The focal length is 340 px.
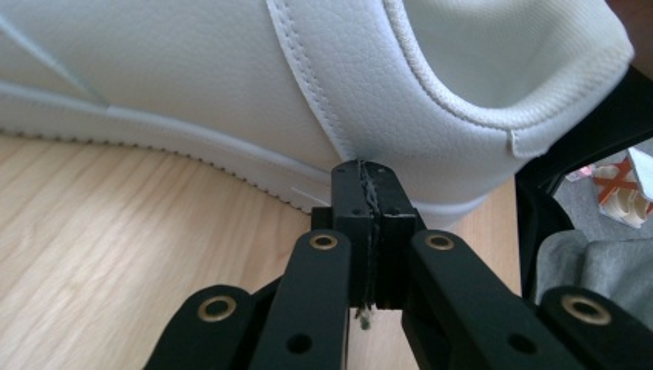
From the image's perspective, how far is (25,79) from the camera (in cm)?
10.8

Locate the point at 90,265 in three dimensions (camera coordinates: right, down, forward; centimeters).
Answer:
(-7.9, 2.7, 11.1)

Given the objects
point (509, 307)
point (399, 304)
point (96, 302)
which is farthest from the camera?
point (96, 302)

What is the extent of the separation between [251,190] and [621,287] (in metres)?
0.226

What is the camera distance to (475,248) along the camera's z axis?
0.178 meters

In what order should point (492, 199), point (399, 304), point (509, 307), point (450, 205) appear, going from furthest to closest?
point (492, 199)
point (450, 205)
point (399, 304)
point (509, 307)

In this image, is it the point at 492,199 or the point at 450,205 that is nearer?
the point at 450,205

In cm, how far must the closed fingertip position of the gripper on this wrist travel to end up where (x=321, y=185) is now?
2.4

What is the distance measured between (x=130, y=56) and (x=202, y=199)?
57mm

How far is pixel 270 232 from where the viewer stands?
0.140 metres

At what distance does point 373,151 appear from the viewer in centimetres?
10.4

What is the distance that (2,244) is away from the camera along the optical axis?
0.345 ft

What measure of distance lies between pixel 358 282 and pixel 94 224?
0.317 feet

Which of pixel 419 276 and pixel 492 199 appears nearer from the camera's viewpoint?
pixel 419 276

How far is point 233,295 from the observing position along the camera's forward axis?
0.204ft

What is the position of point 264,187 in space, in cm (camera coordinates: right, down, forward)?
(-2.7, 0.1, 14.5)

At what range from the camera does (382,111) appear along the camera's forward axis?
0.356 feet

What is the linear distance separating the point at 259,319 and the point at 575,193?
181.6 centimetres

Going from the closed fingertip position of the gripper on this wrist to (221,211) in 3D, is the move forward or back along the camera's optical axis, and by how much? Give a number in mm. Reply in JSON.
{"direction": "forward", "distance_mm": 24}

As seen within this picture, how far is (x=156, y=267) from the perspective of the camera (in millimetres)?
118

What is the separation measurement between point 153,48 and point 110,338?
3.60 inches

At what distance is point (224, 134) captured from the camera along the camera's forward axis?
4.97 inches

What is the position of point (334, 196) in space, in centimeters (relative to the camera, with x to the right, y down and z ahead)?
(0.2, 0.3, 8.8)

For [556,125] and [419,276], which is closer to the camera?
[419,276]

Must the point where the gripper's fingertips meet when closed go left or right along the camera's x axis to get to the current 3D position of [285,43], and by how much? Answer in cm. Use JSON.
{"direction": "left", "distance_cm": 2.2}

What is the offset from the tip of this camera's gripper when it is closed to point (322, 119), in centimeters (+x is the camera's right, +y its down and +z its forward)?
(-1.1, -2.4, 0.2)
